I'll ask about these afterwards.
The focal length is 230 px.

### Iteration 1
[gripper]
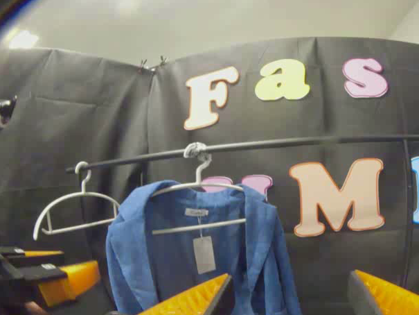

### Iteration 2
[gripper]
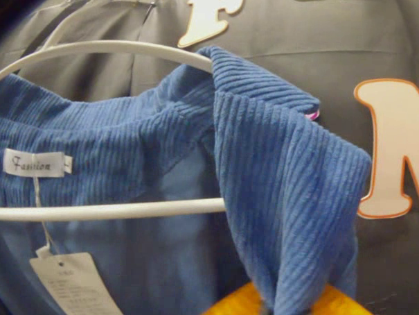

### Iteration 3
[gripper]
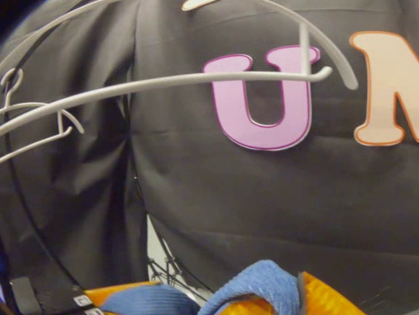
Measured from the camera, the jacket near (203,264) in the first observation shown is 445 millimetres away.
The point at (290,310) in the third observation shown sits 73 millimetres from the camera.
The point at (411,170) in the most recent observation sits 350 millimetres from the camera.
